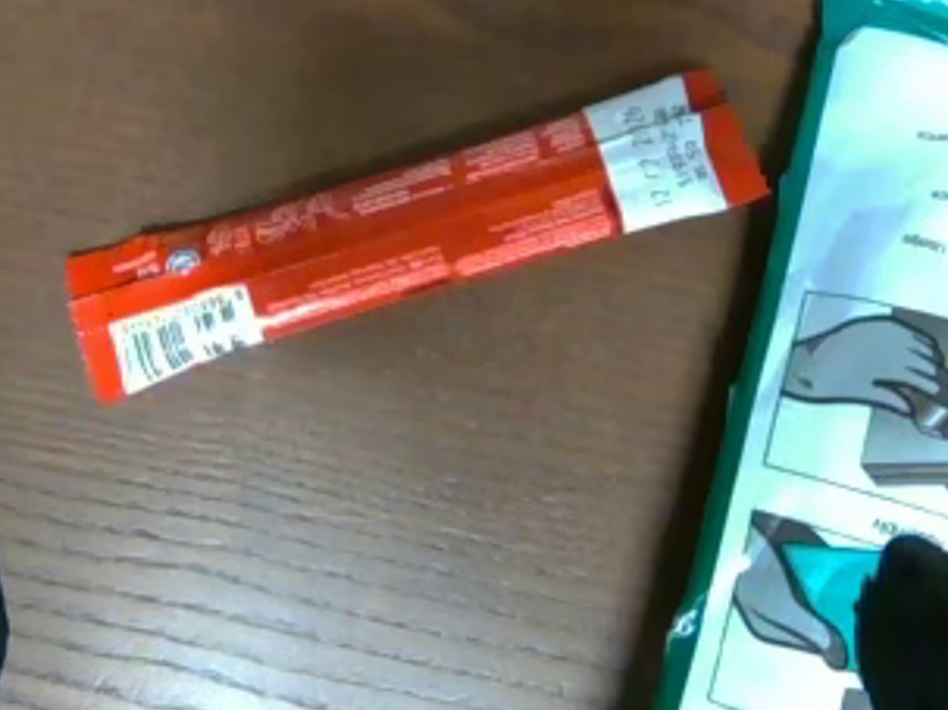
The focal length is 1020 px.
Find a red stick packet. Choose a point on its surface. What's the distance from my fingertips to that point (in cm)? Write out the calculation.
Where the fingertips would meet: pixel (412, 593), depth ≈ 9.5 cm
Red stick packet: pixel (223, 283), depth ≈ 22.9 cm
Ahead = object depth - fingertip depth = 22.9 - 9.5 = 13.4 cm
Right of the fingertips ≈ -4.4 cm
Down from the fingertips ≈ -2.3 cm
Straight-line distance = sqrt(ahead^2 + right^2 + down^2) = sqrt(13.4^2 + (-4.4)^2 + (-2.3)^2) = 14.3 cm
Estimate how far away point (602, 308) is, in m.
0.236
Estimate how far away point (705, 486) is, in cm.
23.3
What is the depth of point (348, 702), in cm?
22.6
